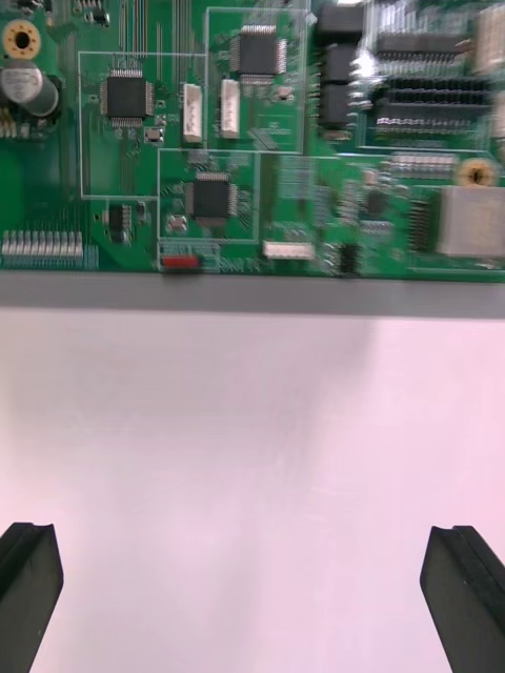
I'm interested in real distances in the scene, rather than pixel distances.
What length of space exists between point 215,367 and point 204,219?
0.135ft

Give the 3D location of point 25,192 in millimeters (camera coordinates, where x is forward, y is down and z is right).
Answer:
(110, -39, -59)

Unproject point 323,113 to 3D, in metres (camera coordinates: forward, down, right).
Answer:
(0.105, -0.058, 0.020)

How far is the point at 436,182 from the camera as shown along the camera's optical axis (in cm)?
10.9

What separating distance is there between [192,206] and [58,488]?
94 mm

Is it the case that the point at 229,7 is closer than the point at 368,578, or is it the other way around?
the point at 229,7

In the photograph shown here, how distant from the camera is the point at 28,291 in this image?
0.372ft

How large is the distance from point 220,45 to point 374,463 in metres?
0.124

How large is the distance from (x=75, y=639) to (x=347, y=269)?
0.152 meters

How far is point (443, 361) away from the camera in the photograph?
0.389ft

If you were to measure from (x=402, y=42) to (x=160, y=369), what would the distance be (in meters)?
0.106

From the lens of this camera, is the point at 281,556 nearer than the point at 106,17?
No

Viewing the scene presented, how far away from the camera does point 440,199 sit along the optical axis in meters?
0.102

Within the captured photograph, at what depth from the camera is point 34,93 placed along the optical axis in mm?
97

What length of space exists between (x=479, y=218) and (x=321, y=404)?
2.49 inches

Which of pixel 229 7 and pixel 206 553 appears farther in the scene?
pixel 206 553

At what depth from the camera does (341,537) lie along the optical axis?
0.132 meters

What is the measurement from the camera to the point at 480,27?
10.2 centimetres

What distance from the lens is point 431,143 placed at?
10.7cm

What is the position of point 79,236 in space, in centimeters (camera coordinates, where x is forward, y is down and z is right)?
(11.1, -2.7, -4.5)

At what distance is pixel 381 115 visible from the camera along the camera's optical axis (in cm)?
10.6
